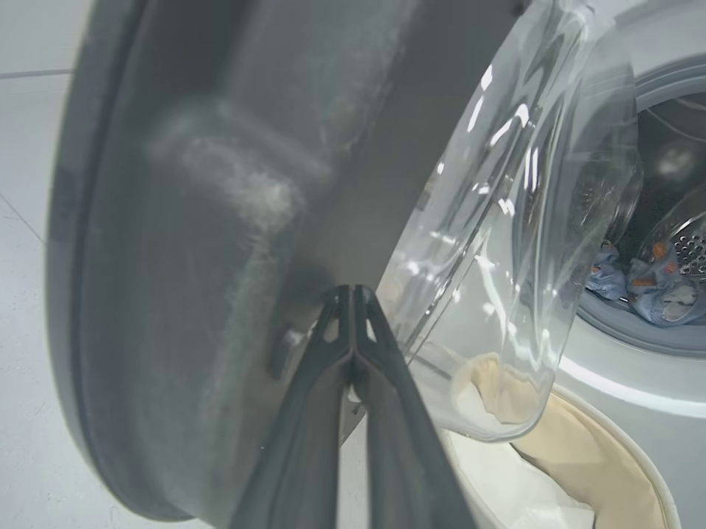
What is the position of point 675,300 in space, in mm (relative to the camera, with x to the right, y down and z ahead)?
(457, 52, 491)

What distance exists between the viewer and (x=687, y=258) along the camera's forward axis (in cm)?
67.8

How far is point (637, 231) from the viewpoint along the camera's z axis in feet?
2.359

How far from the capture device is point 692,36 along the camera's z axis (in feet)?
1.027

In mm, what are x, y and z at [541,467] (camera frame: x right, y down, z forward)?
(299, 324, 567)

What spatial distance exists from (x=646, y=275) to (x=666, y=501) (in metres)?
0.303

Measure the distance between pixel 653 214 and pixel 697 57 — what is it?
1.565 feet

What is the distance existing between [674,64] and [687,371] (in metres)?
0.371

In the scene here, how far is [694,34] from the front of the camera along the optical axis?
312 millimetres

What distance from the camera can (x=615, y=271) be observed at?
21.03 inches

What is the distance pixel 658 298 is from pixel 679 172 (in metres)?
0.316

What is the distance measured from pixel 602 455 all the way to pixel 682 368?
0.168 meters

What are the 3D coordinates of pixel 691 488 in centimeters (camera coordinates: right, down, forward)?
(47.3, 31.4, 47.5)

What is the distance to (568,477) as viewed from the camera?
1.789ft

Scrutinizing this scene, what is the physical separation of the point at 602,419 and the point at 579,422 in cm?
3.2

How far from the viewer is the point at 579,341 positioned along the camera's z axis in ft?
1.697

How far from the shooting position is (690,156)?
24.40 inches

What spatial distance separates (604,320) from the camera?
0.488 meters
